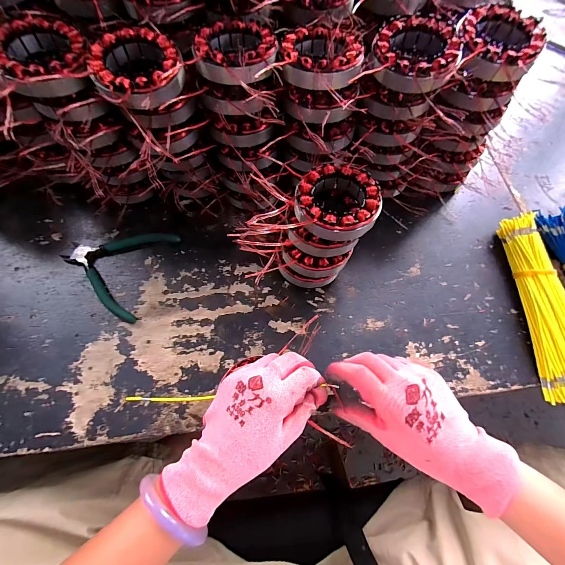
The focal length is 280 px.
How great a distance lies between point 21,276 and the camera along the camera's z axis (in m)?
0.371

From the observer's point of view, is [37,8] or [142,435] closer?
[142,435]

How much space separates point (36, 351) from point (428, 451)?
1.378ft

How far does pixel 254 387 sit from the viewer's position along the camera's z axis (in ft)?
0.812

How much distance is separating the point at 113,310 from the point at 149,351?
71 millimetres

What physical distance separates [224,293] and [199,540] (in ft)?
0.794

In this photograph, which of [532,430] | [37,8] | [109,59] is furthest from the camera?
[532,430]

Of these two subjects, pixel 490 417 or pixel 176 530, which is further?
pixel 490 417

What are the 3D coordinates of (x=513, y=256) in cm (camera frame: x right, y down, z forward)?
(31.5, -3.6, 38.6)

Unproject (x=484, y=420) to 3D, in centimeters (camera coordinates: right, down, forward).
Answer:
(59.5, 40.7, 83.4)

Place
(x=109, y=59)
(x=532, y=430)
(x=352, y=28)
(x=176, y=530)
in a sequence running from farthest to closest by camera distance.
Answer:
1. (x=532, y=430)
2. (x=352, y=28)
3. (x=109, y=59)
4. (x=176, y=530)

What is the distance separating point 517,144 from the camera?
1.613 feet

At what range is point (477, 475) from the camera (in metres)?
0.220

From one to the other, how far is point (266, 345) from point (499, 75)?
382mm

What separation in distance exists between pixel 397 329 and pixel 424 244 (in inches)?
5.59

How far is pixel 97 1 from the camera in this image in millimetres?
331

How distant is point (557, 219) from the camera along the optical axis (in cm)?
39.5

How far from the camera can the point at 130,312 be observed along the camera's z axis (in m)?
0.356

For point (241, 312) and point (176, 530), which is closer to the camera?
point (176, 530)

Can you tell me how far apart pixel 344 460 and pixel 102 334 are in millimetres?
710

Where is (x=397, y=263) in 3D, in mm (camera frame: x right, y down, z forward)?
(162, -26, 401)

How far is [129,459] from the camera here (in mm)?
407

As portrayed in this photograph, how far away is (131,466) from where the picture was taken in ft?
1.286
